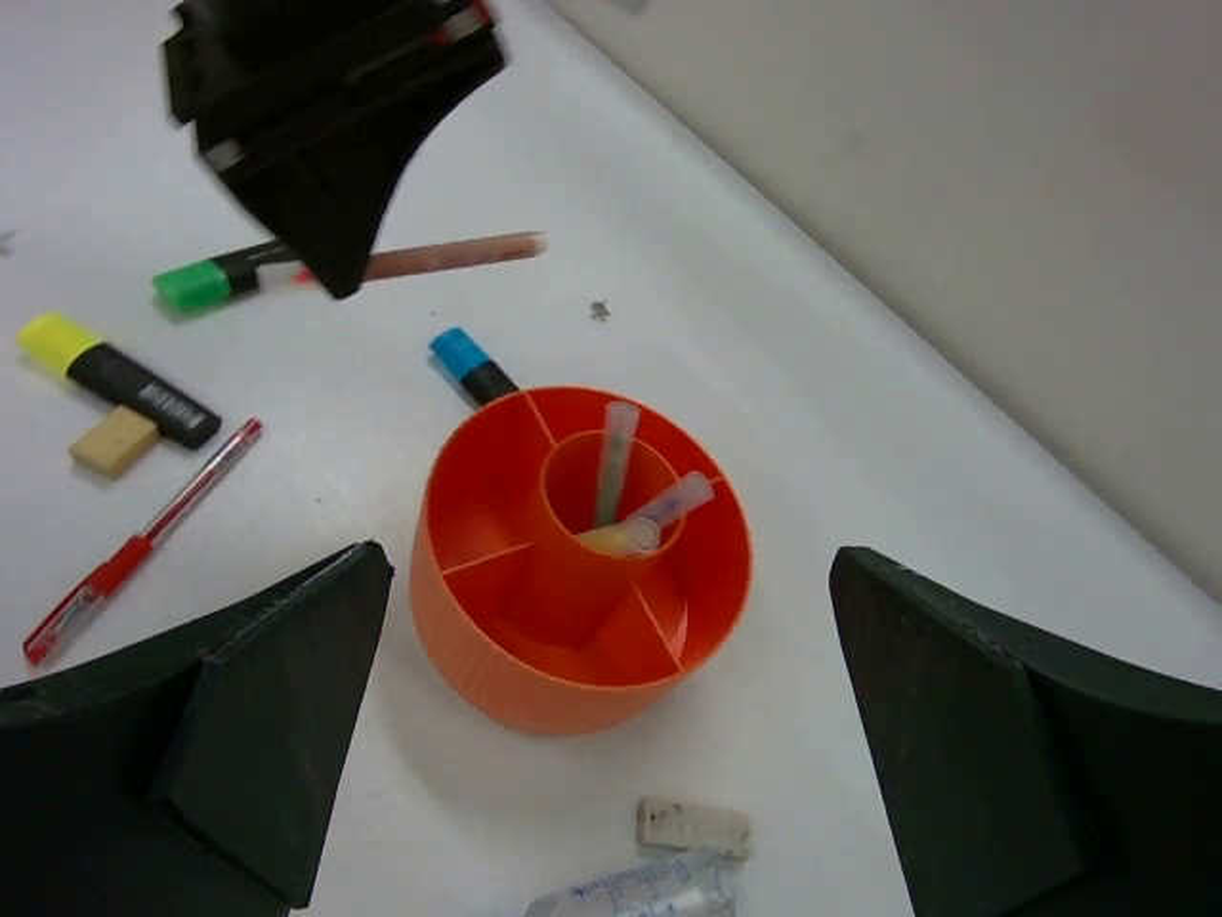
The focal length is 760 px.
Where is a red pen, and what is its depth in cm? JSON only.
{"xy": [86, 600], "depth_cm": 32.3}
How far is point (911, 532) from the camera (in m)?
0.51
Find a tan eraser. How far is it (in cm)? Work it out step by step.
Position in the image: (107, 449)
Opposite edges: (87, 468), (142, 417)
Size in the image = sqrt((142 - 87)^2 + (468 - 417)^2) = 75 px
True size ≈ 3.4 cm
Distance = focal length * true size / size in the image = 760 * 3.4 / 75 = 34.5 cm
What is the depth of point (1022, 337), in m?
0.60
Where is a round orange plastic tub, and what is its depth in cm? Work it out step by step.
Position in the image: (558, 635)
Opposite edges: (447, 680), (688, 438)
Size in the image = sqrt((688 - 447)^2 + (680 - 438)^2) = 342 px
True size ≈ 15.8 cm
Distance = focal length * true size / size in the image = 760 * 15.8 / 342 = 35.1 cm
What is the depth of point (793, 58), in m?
0.63
